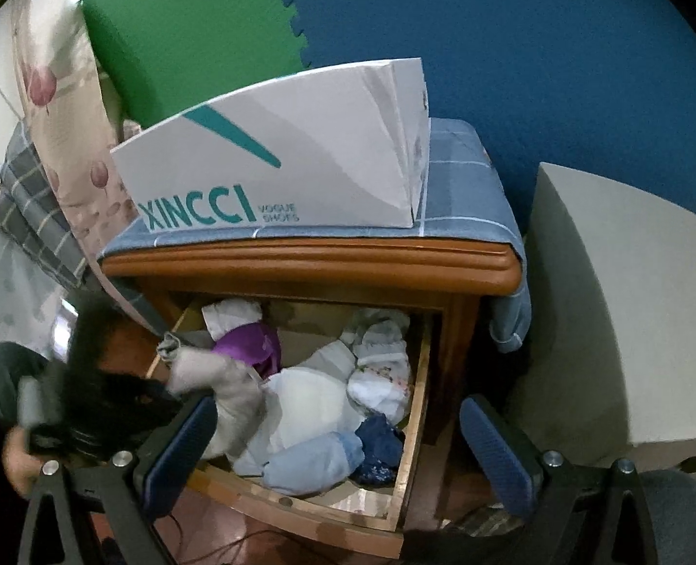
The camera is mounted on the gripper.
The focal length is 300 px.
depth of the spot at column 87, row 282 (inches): 29
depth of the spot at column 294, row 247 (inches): 8
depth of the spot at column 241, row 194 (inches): 8
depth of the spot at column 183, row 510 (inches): 17
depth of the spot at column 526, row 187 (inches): 20
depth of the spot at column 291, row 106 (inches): 6
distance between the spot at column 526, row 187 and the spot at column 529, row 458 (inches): 23
